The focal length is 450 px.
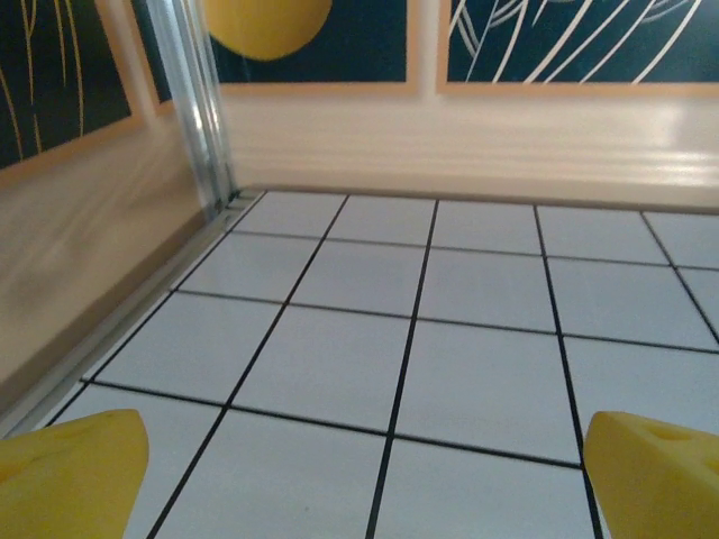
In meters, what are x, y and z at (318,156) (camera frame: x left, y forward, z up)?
(0.046, 0.522, 0.136)

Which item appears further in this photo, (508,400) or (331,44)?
(331,44)

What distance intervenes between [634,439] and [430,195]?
0.437 metres

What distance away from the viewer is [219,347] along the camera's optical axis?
311 mm

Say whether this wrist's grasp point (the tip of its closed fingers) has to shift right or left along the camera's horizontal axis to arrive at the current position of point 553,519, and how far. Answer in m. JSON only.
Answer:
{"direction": "right", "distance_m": 0.089}

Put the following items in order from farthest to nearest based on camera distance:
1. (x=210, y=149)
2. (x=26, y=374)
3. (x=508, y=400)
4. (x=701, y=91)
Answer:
(x=210, y=149) > (x=701, y=91) > (x=26, y=374) > (x=508, y=400)

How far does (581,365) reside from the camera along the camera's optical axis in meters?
0.278

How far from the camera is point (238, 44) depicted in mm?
477

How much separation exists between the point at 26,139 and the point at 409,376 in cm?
32.5

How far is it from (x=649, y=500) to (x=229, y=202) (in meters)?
0.530

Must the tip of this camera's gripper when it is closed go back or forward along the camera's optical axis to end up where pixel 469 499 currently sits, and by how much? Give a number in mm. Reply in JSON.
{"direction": "forward", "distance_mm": 119}

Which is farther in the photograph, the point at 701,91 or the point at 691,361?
the point at 701,91

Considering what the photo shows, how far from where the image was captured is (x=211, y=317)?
1.114 ft

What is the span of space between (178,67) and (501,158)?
355 millimetres

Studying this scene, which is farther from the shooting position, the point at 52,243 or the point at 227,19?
the point at 227,19

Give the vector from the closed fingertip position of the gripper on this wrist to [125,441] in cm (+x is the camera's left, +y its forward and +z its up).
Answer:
(4.7, -0.7, 0.1)

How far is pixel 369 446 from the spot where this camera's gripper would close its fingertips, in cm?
15.8

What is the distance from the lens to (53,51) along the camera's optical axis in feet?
1.122

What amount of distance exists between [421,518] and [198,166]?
1.484 ft

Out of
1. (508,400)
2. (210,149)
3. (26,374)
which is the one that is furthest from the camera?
(210,149)

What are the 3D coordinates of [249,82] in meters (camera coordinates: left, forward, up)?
(0.121, 0.496, 0.213)

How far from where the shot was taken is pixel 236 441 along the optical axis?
0.247m

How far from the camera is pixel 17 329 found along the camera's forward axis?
1.062 feet

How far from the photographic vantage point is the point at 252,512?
213 mm

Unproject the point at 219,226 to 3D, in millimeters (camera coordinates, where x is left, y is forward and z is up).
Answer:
(146, 469, 48)

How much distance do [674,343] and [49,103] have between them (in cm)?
48.4

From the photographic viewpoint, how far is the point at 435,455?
23.3cm
